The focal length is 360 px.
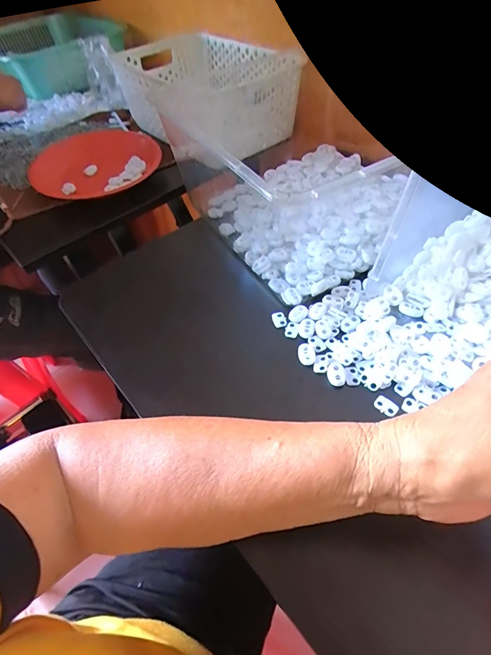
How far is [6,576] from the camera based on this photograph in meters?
0.21

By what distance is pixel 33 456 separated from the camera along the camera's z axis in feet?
0.75

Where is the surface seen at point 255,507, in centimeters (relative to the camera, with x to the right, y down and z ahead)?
(0.6, 10.4, 20.9)

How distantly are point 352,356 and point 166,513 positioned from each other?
20.7 centimetres

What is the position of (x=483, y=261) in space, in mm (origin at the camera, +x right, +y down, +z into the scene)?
(222, -61, 337)

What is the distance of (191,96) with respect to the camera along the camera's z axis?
776 mm

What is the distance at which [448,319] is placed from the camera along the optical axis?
332 mm

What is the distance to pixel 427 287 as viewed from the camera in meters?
0.34

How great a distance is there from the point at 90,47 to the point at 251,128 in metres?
0.50

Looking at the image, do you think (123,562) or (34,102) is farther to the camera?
(34,102)

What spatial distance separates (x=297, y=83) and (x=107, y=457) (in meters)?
0.62

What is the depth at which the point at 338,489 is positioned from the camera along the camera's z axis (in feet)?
0.65

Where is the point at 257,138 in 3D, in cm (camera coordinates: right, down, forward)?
(1.9, -30.4, 58.2)

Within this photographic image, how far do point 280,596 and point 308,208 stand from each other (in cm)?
39.6

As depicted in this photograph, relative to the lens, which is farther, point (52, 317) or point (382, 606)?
point (52, 317)

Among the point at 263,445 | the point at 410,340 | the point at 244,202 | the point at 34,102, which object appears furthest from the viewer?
the point at 34,102

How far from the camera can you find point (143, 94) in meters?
0.72

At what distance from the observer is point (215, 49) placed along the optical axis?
721mm

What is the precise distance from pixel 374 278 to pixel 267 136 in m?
0.38

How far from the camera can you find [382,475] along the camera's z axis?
0.618 ft

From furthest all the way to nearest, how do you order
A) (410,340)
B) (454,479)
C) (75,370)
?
(75,370) > (410,340) > (454,479)

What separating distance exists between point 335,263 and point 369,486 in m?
0.26

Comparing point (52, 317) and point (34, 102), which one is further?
point (34, 102)
